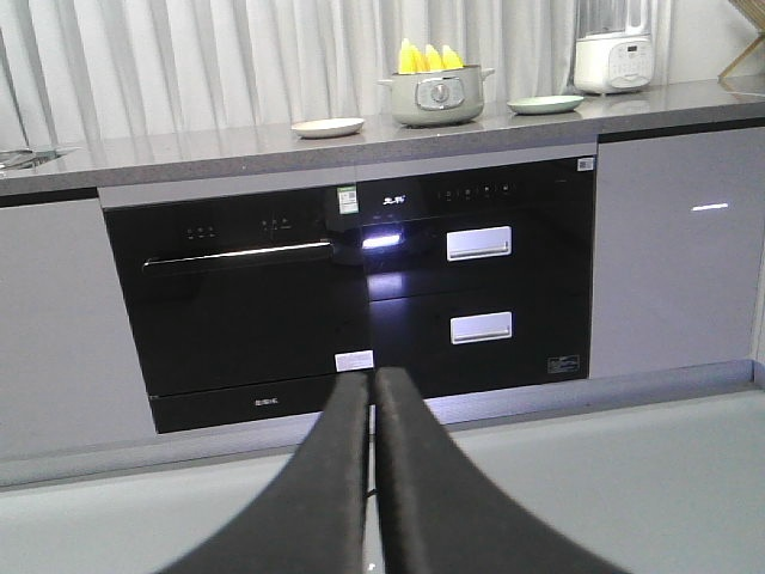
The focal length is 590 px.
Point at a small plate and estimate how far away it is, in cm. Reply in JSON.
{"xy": [338, 126], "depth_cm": 147.7}
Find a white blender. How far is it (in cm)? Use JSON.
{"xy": [614, 47], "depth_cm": 175.4}
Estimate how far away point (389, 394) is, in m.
0.11
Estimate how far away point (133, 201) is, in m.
1.37
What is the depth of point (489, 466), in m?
1.50
